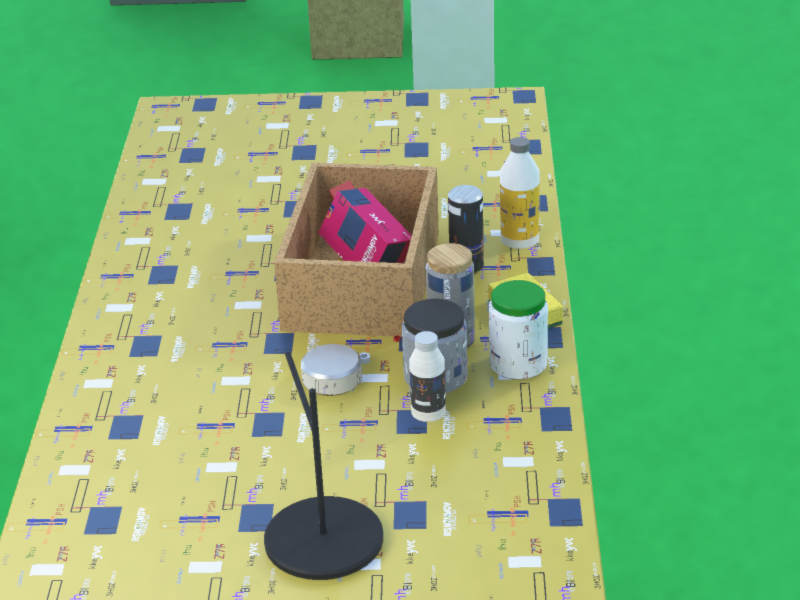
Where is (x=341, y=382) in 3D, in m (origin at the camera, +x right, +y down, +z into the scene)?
(-0.081, 0.115, 2.413)

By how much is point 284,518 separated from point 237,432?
0.214 meters

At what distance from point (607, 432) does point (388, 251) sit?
1.359 m

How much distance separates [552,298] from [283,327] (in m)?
0.398

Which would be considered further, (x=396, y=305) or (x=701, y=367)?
(x=701, y=367)

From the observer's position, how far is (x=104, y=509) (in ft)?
7.338

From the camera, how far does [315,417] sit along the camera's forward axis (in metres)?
2.059

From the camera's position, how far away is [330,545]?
214.1cm

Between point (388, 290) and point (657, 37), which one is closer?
point (388, 290)

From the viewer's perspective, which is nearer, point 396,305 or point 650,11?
point 396,305

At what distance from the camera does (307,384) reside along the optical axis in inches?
95.70

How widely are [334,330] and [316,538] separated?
1.549 feet

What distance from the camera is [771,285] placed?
13.976 ft

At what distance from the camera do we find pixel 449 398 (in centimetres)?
241.1

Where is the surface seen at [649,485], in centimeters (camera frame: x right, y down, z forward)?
(52.2, 38.8, 363.4)

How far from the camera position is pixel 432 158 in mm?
2998

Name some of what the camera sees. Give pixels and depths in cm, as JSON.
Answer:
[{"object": "box", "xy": [364, 229], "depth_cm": 258.3}, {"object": "bottle", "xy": [427, 379], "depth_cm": 233.0}]

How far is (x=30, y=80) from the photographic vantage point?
5.390 meters
